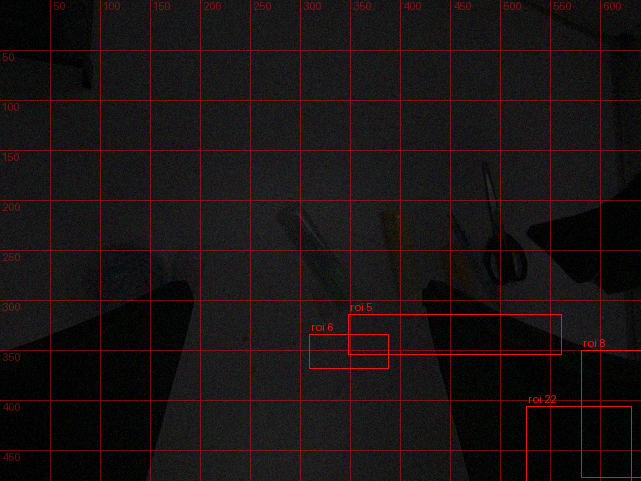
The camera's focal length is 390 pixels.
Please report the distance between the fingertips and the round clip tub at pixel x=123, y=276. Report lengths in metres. 0.198
